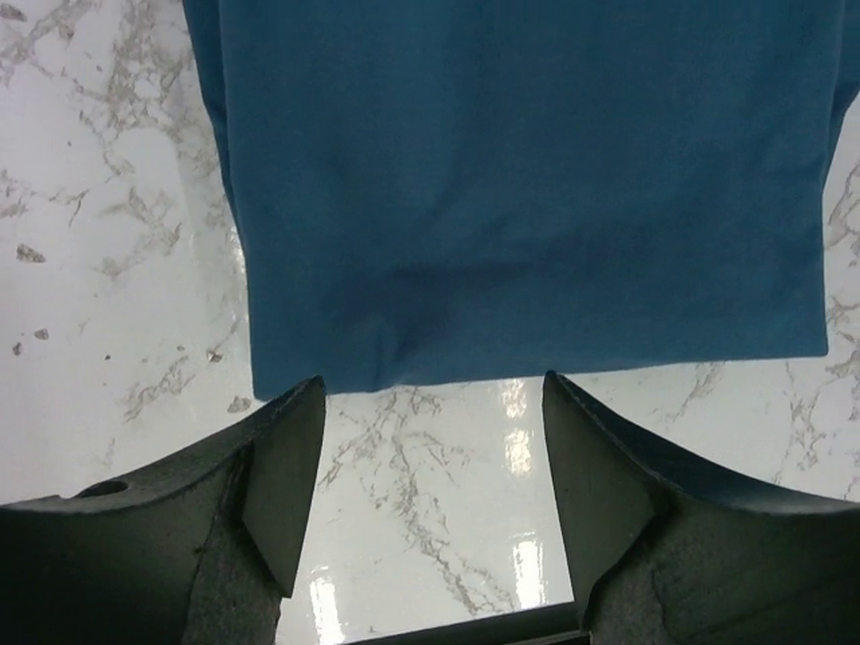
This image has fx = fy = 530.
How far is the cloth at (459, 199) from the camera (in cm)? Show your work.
Real size ≈ 24.0 cm
Opposite edges: (229, 199), (820, 199)
Apparent size = 820 - 229 = 591 px
Distance from the camera = focal length · real size / apparent size = 530 · 24.0 / 591 = 21.5 cm
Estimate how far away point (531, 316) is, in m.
0.21
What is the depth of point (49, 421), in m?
0.23
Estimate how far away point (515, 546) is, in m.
0.27
